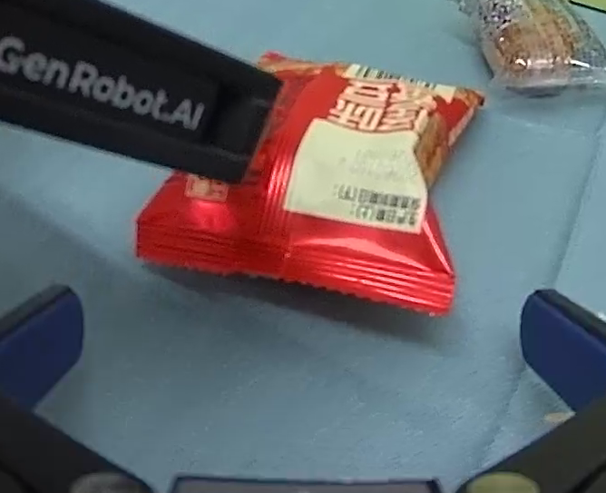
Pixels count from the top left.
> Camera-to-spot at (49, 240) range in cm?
19.4 cm
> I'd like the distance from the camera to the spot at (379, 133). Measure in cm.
17.5 cm
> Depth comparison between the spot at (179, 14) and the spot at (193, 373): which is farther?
The spot at (179, 14)
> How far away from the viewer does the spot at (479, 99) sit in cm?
20.6 cm
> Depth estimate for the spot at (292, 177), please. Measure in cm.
16.7 cm
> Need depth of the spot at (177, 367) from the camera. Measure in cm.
16.6 cm
